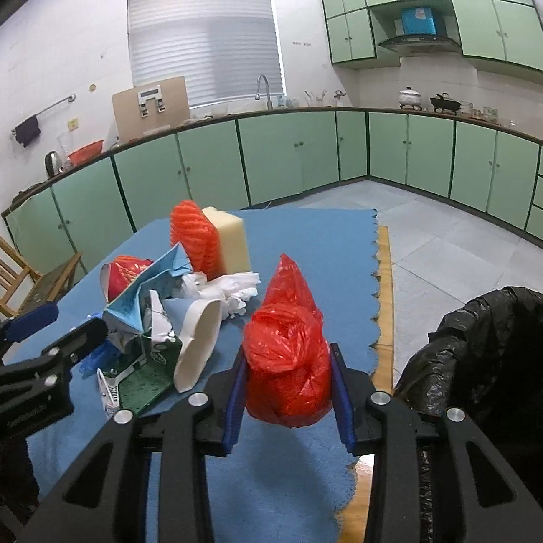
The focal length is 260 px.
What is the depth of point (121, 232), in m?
1.403
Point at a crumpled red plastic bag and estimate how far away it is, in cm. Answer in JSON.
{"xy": [285, 368], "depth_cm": 9.3}
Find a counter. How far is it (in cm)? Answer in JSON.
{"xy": [322, 250], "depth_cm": 36.4}
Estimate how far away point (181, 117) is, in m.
1.432
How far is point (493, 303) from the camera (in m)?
0.199
